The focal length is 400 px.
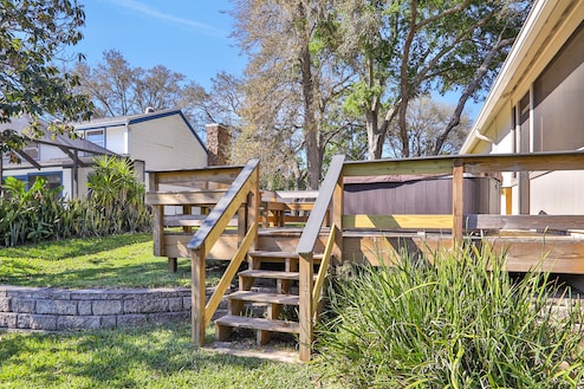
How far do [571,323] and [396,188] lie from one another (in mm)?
3975

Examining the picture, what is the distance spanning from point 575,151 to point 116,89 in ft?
94.5

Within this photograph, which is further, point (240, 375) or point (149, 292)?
point (149, 292)

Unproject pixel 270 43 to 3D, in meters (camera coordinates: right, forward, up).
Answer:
(-0.74, 13.72, 5.03)

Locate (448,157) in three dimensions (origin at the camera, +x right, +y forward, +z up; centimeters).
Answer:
(147, 385, 34)

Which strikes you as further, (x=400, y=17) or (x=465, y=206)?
(x=400, y=17)

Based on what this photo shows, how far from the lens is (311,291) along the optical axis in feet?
10.3

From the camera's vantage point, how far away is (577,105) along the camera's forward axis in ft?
14.4

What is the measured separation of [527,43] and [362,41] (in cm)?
862

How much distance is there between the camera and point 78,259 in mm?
6949

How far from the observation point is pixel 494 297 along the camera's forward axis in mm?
2331

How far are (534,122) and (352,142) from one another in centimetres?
1784

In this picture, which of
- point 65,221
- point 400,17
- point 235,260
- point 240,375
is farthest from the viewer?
point 400,17

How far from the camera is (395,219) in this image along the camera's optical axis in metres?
4.05

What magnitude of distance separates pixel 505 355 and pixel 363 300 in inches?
37.1

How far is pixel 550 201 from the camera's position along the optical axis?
5.23 metres

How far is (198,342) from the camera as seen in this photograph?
3348 mm

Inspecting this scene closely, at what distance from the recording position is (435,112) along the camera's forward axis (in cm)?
2598

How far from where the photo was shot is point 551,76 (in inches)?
207

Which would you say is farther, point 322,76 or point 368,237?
point 322,76

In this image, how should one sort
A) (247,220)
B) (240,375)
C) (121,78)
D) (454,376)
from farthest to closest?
(121,78)
(247,220)
(240,375)
(454,376)

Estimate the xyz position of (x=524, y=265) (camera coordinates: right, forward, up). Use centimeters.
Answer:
(208, 365, -64)

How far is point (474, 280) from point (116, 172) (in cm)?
997
